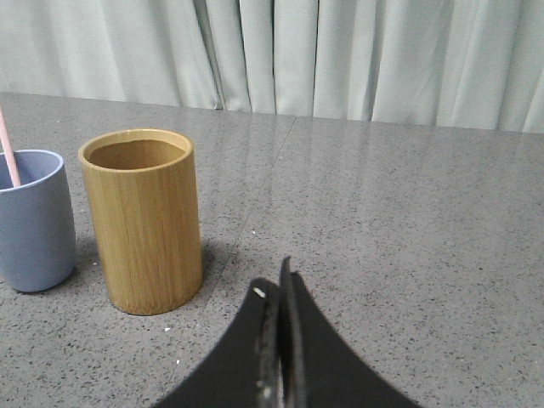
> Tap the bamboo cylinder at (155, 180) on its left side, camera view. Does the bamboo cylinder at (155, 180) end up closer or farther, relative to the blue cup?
Farther.
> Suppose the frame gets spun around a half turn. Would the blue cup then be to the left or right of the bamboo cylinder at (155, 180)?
Right.
